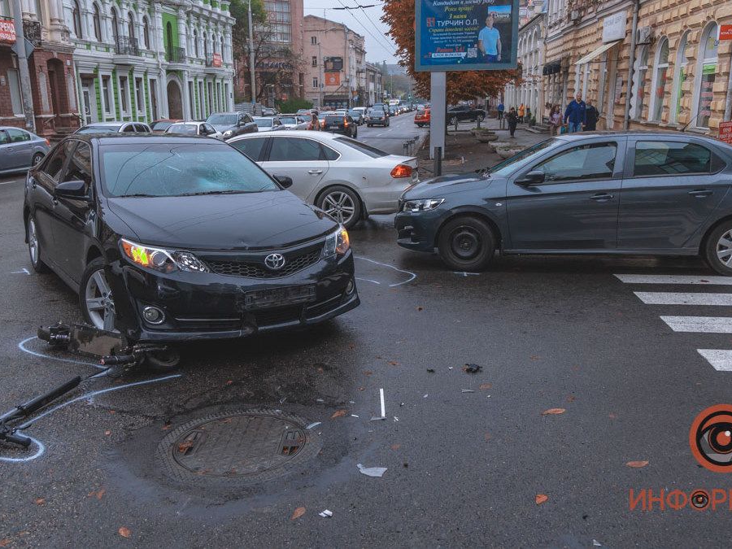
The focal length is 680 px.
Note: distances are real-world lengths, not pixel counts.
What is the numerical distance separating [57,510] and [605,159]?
686 centimetres

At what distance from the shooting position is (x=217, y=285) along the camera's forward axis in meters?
4.89

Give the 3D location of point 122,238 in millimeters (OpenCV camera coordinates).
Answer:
(-1823, -268, 5070)

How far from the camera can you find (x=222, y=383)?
4.90 metres

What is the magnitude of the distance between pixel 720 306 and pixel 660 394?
2.68m

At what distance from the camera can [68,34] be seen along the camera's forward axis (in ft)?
120

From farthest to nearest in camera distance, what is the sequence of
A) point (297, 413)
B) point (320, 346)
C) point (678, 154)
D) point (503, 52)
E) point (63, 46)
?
1. point (63, 46)
2. point (503, 52)
3. point (678, 154)
4. point (320, 346)
5. point (297, 413)

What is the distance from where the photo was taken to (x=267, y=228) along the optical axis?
5.34 m

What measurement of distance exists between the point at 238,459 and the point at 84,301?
2.55 meters

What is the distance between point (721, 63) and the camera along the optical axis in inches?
677

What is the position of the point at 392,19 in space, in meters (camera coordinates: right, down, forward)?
(1.01, -9.77, 26.08)

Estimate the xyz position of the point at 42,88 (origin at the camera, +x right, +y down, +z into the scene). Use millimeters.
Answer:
(-16507, -9506, 34527)

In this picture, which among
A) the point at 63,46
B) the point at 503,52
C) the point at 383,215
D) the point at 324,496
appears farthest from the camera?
the point at 63,46

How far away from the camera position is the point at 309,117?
4320 centimetres

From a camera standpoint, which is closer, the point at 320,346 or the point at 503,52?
the point at 320,346

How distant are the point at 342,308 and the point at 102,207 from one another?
2.14 m

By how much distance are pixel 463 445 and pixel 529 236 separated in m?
4.53

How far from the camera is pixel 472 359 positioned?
5.39m

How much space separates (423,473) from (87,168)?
171 inches

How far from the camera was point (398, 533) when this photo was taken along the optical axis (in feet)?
10.5

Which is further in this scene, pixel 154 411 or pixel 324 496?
pixel 154 411

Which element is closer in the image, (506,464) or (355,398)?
(506,464)

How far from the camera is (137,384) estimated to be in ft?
16.0
